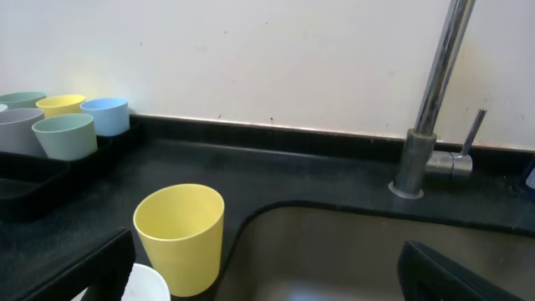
Input: Relative to the yellow cup at <179, 213>, is the camera's pointing error a rightward one?
Output: yes
Input: Looking from the camera, where would a wedge on the green cup at <63, 132> stop it from drifting sideways into the yellow cup at <179, 213>, left or right?
Output: right
Input: If the image were rotated 90 degrees counterclockwise, would the green cup at <63, 132> be above or below the tap at <422, 160>?
Output: below
Input: Should a rope on the tap at <422, 160> be pulled rightwards to centre it in the frame?
Output: no
